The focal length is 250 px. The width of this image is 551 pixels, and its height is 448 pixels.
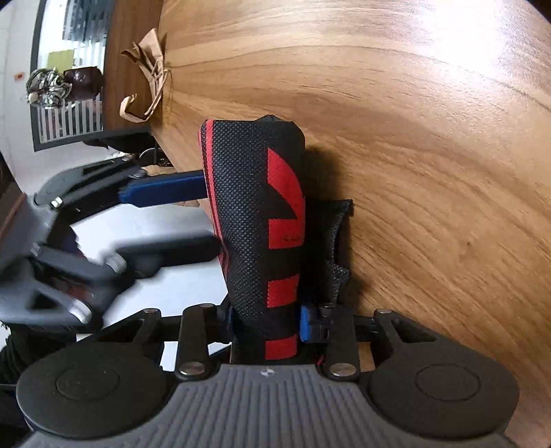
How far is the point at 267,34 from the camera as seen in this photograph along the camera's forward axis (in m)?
0.125

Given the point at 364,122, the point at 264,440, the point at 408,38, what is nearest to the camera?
the point at 264,440

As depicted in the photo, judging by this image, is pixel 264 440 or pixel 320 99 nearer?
pixel 264 440

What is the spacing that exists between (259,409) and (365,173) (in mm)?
90

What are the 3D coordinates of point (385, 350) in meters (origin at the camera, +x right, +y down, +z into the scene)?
(0.036, 0.036, 0.066)

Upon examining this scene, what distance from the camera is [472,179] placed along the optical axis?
0.058 m

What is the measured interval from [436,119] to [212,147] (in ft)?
0.255

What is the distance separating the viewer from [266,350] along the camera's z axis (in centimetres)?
10.2

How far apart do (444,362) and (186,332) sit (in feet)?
0.248

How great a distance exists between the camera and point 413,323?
78 mm

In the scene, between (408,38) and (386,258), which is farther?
(386,258)

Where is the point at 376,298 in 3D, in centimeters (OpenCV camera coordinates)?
(4.8, 2.8, 10.3)

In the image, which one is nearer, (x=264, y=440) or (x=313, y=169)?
(x=264, y=440)

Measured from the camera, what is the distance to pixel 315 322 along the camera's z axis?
0.089 metres

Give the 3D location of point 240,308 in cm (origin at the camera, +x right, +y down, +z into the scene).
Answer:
(-1.0, 3.0, 10.1)

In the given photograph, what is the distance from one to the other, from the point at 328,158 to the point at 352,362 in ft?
0.284

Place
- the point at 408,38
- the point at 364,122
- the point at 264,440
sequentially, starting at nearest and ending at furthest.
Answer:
the point at 264,440
the point at 408,38
the point at 364,122

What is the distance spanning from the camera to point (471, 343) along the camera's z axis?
6.4cm

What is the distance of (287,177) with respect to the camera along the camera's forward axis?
8.8 centimetres

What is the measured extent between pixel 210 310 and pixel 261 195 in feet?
0.155

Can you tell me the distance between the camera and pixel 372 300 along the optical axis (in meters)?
0.105

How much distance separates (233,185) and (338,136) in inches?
2.07

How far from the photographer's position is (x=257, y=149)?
0.084 m
